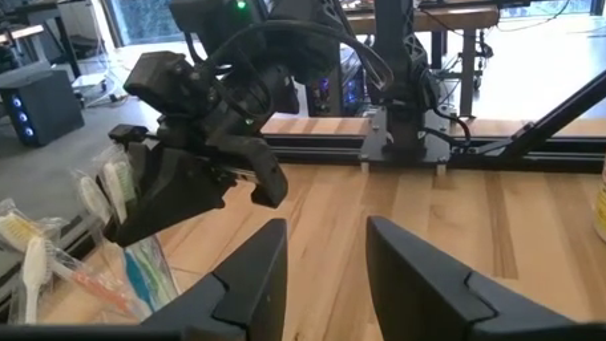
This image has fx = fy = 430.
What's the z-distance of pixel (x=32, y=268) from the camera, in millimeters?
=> Depth: 281 mm.
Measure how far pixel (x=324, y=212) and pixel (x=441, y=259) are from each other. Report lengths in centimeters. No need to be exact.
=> The distance is about 48 cm.
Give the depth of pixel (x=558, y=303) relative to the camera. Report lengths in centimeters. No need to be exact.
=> The depth is 39 cm.
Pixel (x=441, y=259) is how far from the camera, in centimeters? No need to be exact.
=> Roughly 8 cm from the viewpoint.
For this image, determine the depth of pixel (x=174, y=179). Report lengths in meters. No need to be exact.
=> 0.31 m.
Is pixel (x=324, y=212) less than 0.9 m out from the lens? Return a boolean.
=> True
